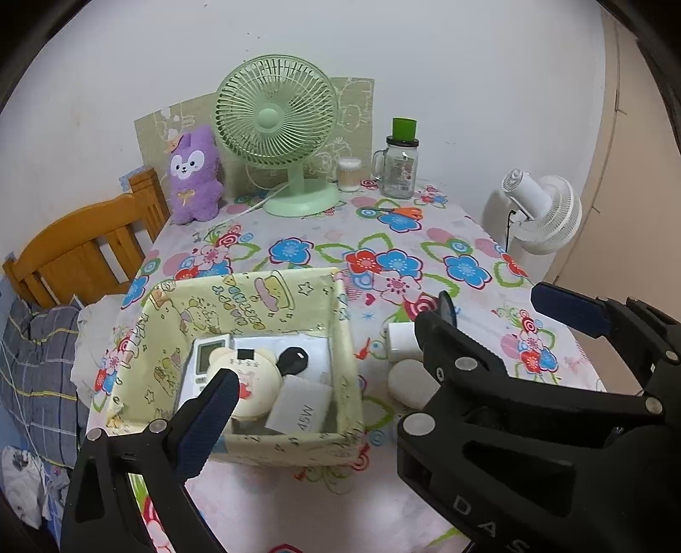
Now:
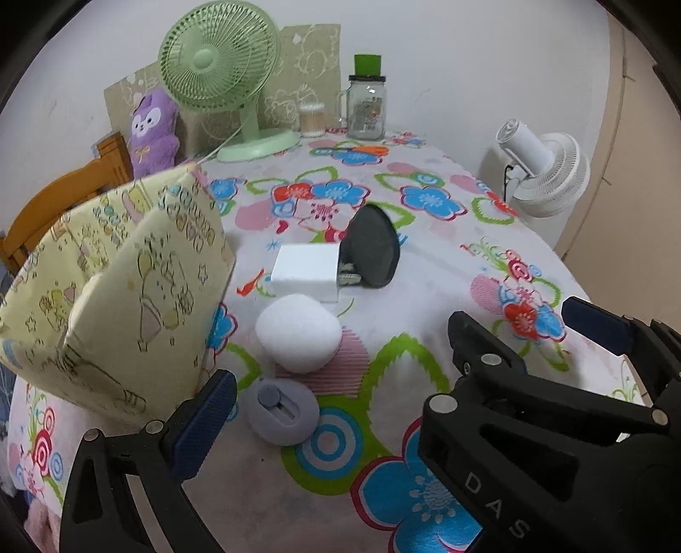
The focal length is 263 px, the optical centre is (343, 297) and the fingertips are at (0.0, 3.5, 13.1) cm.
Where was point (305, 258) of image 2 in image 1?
[410, 335]
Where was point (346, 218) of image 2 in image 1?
[415, 292]
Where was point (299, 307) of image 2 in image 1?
[415, 370]
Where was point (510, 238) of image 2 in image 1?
[522, 298]
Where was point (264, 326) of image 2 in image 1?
[397, 385]
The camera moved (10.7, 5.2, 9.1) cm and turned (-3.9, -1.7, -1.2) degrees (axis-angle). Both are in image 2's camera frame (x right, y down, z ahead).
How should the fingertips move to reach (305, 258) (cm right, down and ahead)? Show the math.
In image 1: (410, 335)
Lens distortion: small
Corrected for the turn = (410, 335) rotated by (3.9, 1.7, 1.2) degrees = (417, 319)
Disparity in x = 417 - 305 = 112 px
Pixels from centre = 417 - 343 = 74 px
Depth = (focal length * move right - pixels from centre * move ahead) / disparity = (263 * 10.7 - 74 * 9.1) / 112 = (2814.1 - 673.4) / 112 = 2140.7 / 112 = 19.1 cm
Right of the camera = (x - centre x) * depth / focal length = (305 - 343) * 19.1 / 263 = -2.8 cm
Down from the camera = (y - centre y) * depth / focal length = (258 - 297) * 19.1 / 263 = -2.8 cm
Offset = (right, down, depth) - fingertips = (-2.8, -2.8, 19.1) - (0.0, 3.5, 13.1) = (-2.8, -6.3, 6.0) cm
Is that point where the fingertips would close? no
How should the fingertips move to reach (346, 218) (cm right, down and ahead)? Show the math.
In image 1: (415, 292)
Lens distortion: small
Corrected for the turn = (415, 292) rotated by (3.9, 1.7, 1.2) degrees = (424, 276)
Disparity in x = 424 - 346 = 78 px
Pixels from centre = 424 - 343 = 81 px
Depth = (focal length * move right - pixels from centre * move ahead) / disparity = (263 * 10.7 - 81 * 9.1) / 78 = (2814.1 - 737.1) / 78 = 2077 / 78 = 26.6 cm
Right of the camera: about 0.3 cm
Down from the camera: about -8.2 cm
Offset = (right, down, depth) - fingertips = (0.3, -8.2, 26.6) - (0.0, 3.5, 13.1) = (0.3, -11.7, 13.5) cm
Is that point where the fingertips would close? no
